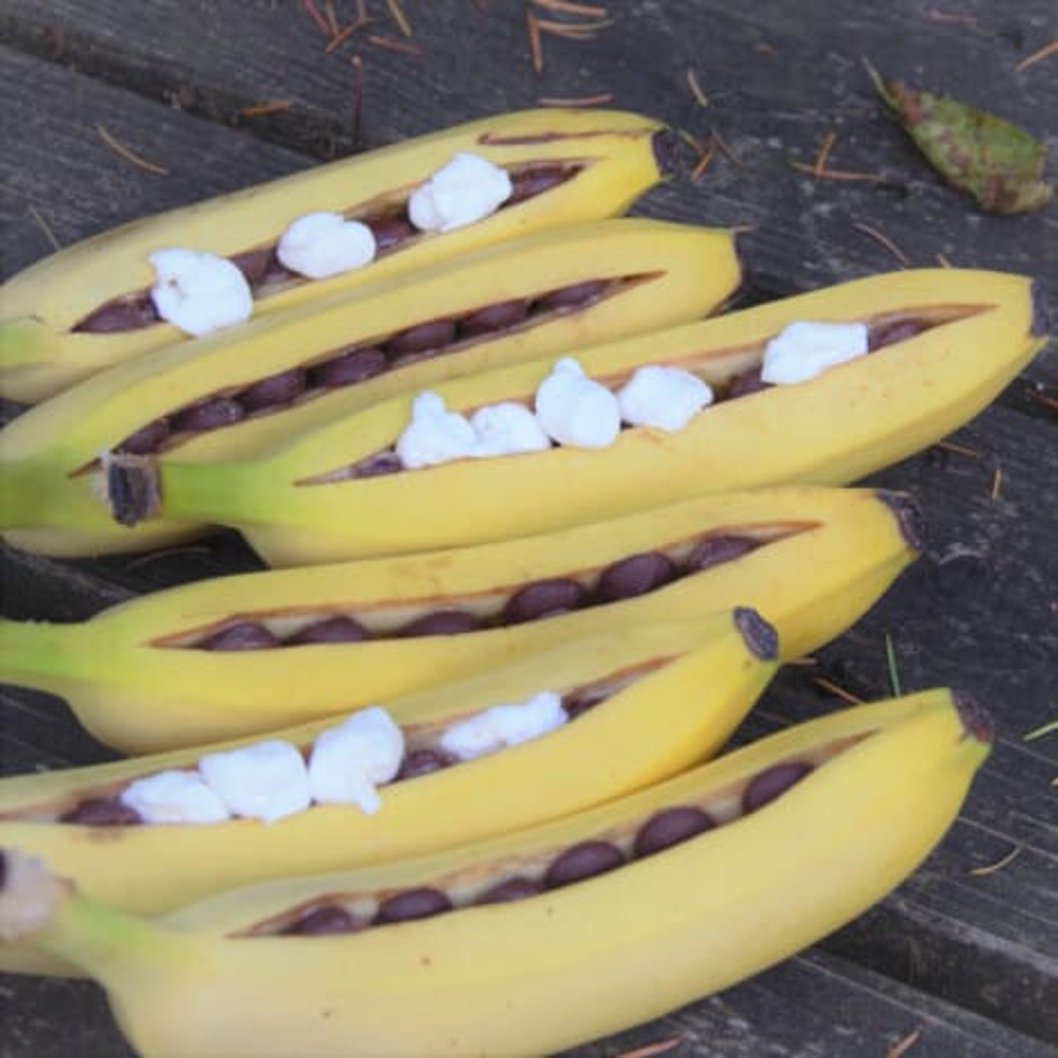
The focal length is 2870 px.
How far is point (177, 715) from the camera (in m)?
0.526
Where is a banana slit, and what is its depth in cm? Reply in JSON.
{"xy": [706, 367], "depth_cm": 55.5}
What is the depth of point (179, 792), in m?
0.510
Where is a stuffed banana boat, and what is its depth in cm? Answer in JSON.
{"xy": [636, 466], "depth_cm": 54.5}
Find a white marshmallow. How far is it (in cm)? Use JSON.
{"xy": [505, 726], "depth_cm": 51.2}
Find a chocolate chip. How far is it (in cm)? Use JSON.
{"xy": [543, 600], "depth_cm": 53.4}
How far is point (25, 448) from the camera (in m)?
0.551
